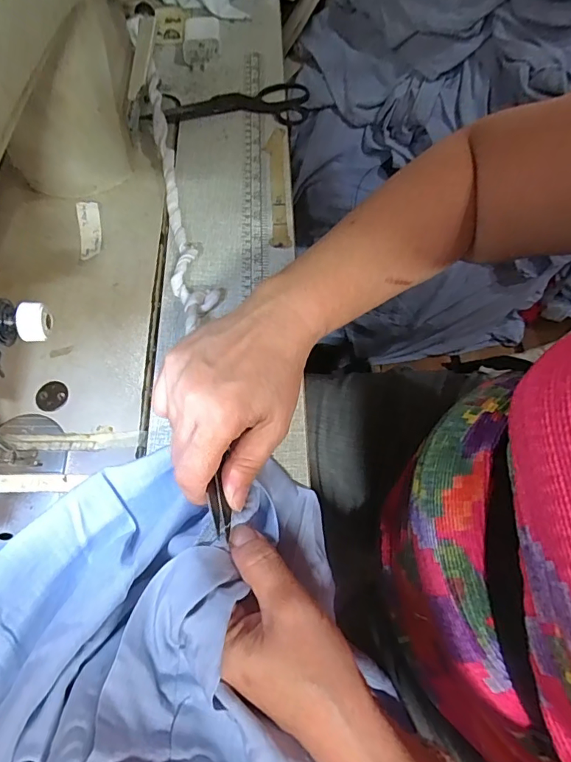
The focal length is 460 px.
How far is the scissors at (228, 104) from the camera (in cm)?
48.5
